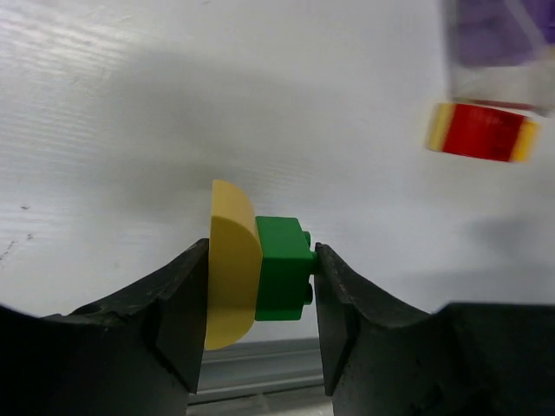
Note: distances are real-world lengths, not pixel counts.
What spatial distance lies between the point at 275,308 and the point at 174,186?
3.67 inches

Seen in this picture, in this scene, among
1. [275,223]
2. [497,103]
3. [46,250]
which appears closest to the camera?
[275,223]

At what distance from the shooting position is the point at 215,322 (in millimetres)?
130

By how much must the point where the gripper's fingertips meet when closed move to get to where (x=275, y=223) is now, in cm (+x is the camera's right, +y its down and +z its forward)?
(0.5, -1.1, 0.0)

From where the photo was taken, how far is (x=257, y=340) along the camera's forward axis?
24.6cm

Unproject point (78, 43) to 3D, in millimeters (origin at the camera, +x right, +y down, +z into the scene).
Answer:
(-88, -74, 149)

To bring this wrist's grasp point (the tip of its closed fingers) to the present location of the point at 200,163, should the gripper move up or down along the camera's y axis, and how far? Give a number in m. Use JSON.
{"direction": "up", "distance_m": 0.043}

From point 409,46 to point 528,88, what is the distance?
7.0cm

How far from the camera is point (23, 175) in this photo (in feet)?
0.52

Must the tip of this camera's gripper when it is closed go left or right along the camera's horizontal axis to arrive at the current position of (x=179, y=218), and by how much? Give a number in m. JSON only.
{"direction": "left", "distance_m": 0.050}

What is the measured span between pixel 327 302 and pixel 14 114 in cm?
15.6

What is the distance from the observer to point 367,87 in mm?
209

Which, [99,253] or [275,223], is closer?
[275,223]

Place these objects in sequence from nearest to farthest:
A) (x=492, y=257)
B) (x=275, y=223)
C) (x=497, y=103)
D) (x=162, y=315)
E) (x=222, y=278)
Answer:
(x=162, y=315) → (x=222, y=278) → (x=275, y=223) → (x=497, y=103) → (x=492, y=257)

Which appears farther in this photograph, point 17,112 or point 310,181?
point 310,181

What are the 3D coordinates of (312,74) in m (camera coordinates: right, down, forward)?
(0.020, -0.078, 0.193)

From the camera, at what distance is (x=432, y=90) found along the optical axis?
0.23m

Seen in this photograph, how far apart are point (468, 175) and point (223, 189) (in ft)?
0.71

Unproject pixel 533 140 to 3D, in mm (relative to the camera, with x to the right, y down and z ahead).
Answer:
(214, -59, 281)

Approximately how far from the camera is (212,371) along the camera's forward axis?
247mm

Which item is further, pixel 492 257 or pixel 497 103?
pixel 492 257

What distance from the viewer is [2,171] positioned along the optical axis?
0.15 m

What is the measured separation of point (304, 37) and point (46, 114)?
13.4 centimetres

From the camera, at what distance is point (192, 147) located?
182mm

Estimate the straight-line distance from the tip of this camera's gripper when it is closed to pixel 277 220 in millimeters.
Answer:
14

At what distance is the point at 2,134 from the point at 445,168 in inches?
10.63

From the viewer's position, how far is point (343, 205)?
232mm
